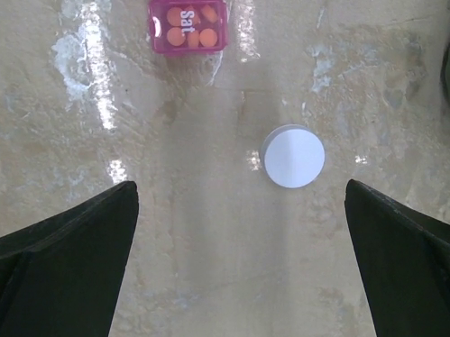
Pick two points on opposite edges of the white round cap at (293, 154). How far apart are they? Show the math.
Physical span ≈ 3.8 cm
Edge pixels: (270, 178), (314, 135)
Span in the image = √((314 − 270)² + (178 − 135)²) = 62 px
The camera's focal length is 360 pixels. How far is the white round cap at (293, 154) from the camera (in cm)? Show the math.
Depth = focal length × physical span / span in the image = 360 × 3.8 / 62 = 22.1 cm
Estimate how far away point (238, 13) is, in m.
0.204
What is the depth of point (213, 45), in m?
0.185
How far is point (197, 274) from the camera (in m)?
0.247
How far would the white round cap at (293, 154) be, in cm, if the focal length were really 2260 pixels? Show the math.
Depth = focal length × physical span / span in the image = 2260 × 3.8 / 62 = 138.5 cm
